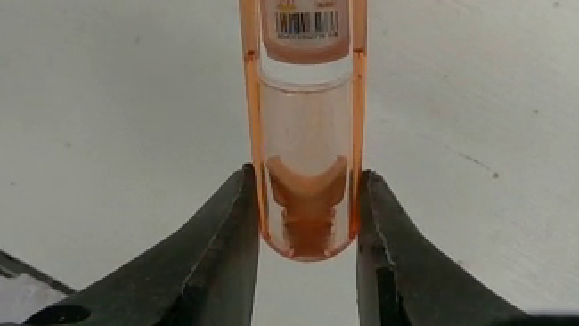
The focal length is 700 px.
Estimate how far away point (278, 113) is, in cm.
13.3
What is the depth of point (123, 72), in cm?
34.5
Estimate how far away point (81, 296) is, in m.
0.08
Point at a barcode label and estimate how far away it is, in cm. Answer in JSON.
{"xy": [293, 24], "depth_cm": 12.7}
